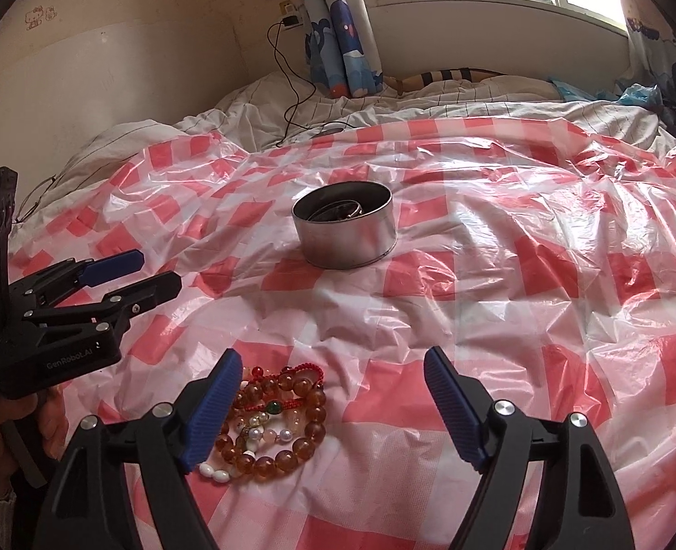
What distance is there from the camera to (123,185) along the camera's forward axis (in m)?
0.348

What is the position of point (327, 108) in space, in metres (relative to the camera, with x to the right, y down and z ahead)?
(-0.029, -0.518, 0.769)

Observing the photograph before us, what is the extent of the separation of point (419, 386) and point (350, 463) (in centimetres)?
5.7

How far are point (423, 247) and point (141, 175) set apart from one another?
18.56 inches

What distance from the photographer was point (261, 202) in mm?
375

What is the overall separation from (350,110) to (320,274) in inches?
28.32

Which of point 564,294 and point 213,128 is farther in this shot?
point 213,128

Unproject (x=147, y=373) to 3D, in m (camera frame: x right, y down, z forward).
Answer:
(-0.157, 0.080, 0.183)

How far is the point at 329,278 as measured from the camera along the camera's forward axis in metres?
0.239

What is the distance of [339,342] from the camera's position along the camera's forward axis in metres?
0.194

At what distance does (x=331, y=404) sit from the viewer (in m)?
0.152

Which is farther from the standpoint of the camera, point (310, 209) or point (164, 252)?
point (164, 252)

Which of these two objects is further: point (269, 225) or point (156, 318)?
point (269, 225)

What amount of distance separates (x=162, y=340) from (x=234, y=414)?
12.1 cm

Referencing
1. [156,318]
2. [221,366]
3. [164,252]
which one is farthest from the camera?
[164,252]

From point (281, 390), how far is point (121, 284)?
0.998 feet

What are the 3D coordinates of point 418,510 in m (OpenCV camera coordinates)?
(0.034, 0.097, 0.083)

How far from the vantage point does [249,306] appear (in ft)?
0.807

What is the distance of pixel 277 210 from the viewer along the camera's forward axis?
0.347 m

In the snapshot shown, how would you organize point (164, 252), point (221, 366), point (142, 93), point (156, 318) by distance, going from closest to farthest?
point (221, 366)
point (156, 318)
point (164, 252)
point (142, 93)

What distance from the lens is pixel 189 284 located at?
30.3cm

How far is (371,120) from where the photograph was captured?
688mm

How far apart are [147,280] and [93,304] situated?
0.129 feet
